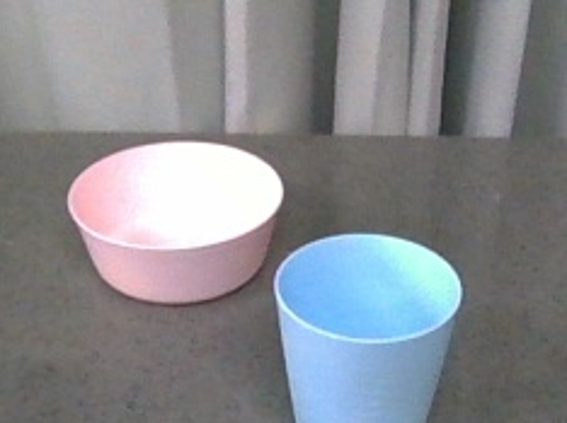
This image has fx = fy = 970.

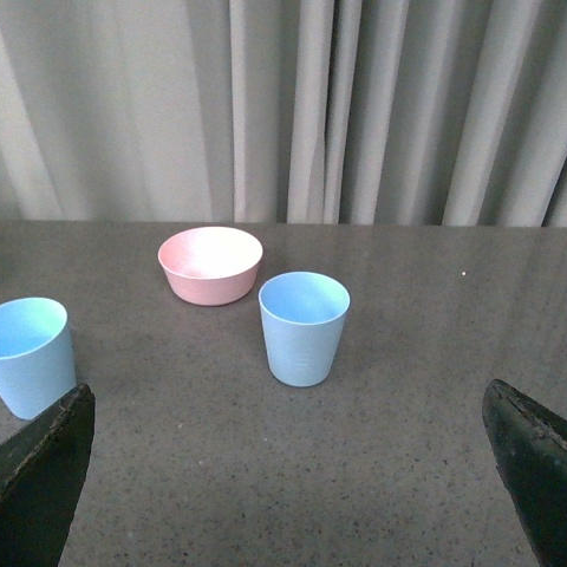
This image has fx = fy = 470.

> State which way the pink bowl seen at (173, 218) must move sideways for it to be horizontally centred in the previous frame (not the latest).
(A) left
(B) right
(B)
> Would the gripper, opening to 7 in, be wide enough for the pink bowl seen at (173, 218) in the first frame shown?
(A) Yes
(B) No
(A)
